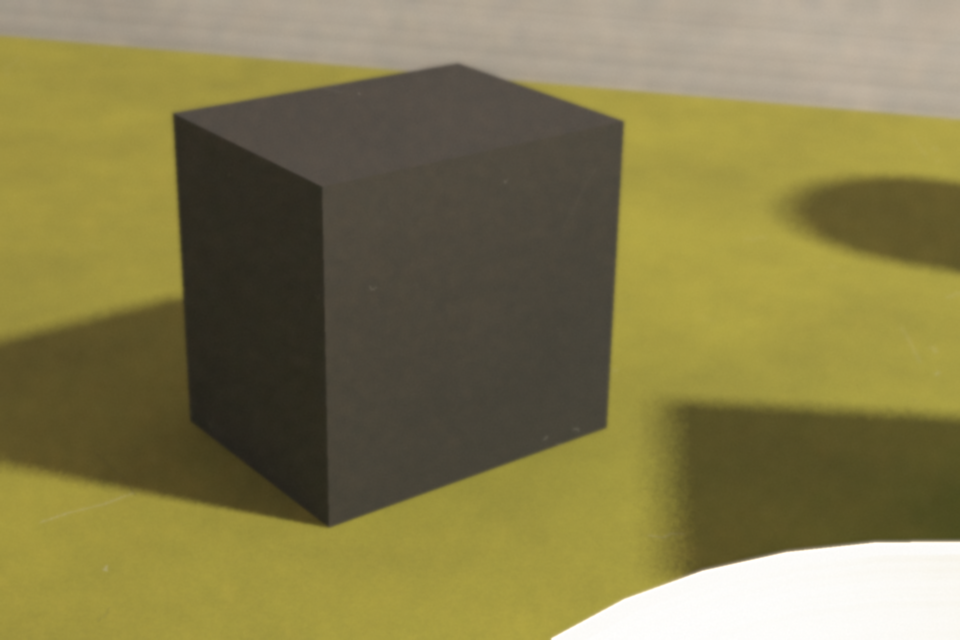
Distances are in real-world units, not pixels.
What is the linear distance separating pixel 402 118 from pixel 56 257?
5.64 inches

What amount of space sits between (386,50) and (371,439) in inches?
21.06

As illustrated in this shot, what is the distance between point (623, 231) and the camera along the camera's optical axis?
43.4cm

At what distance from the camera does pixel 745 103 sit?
21.70 inches

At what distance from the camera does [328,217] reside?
0.878ft

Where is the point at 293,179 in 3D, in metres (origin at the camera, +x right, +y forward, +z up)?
(-0.031, 0.272, 0.024)

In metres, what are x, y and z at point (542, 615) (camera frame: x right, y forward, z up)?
(0.010, 0.266, -0.049)

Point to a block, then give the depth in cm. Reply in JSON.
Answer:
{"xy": [396, 280], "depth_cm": 28.1}

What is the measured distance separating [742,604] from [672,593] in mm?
11

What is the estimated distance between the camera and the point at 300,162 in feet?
0.91

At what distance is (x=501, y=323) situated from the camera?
0.30 m

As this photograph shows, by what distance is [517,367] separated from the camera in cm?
30.7

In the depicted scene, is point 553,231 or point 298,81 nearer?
point 553,231

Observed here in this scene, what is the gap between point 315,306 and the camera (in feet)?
0.90

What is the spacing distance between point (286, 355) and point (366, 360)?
0.61 inches

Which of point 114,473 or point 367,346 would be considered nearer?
point 367,346

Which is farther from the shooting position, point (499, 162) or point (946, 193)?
point (946, 193)

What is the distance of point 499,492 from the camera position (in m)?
0.30
